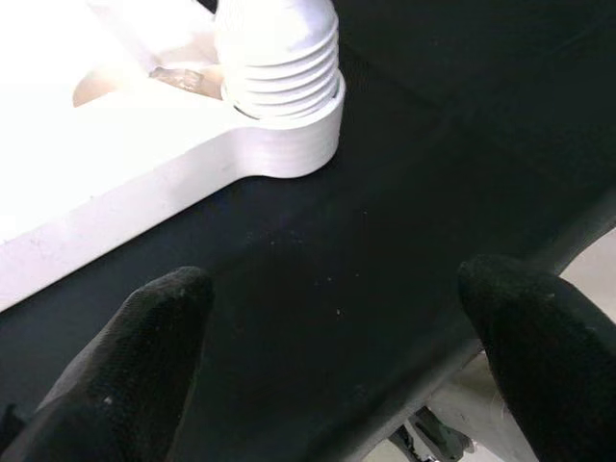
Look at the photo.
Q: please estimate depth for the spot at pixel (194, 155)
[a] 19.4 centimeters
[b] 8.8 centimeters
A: [a]
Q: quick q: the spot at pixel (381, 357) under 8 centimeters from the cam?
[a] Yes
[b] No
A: [b]
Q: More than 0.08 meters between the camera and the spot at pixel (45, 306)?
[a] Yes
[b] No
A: [a]
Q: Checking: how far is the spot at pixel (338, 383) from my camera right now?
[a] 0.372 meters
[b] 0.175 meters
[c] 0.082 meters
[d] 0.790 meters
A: [b]
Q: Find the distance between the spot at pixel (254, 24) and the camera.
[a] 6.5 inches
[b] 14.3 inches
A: [a]
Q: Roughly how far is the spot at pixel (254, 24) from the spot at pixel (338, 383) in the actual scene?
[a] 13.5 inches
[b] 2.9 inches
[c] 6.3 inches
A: [c]
